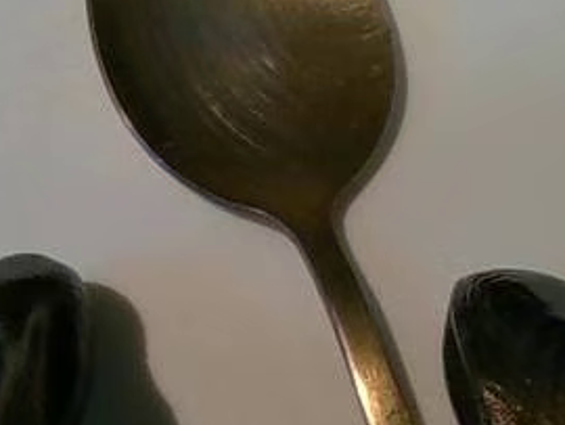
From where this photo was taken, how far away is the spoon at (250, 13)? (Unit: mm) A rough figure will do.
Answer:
around 116 millimeters
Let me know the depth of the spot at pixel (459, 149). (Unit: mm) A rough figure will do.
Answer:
around 113 millimeters
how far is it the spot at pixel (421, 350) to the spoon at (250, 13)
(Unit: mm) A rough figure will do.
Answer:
around 50 millimeters
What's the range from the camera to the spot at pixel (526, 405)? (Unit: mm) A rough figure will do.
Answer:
around 85 millimeters
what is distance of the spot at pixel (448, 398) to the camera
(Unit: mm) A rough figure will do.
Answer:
around 102 millimeters
